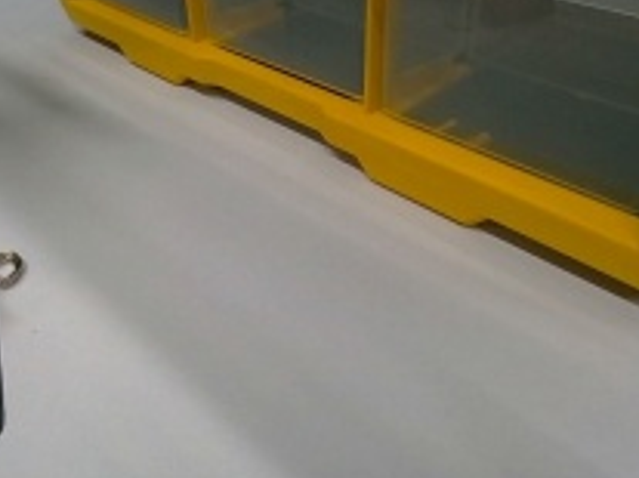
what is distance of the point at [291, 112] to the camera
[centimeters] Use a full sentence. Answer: Relative to the camera, the point at [291, 112] sits at a depth of 31.1 centimeters.
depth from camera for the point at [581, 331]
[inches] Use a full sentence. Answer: From the lens, the point at [581, 331] is about 8.6 inches away.
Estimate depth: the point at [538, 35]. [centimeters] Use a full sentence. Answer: The point at [538, 35] appears at a camera distance of 22.0 centimeters.
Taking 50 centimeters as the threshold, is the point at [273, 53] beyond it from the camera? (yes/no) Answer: No
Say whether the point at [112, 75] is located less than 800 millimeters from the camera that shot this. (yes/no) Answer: Yes
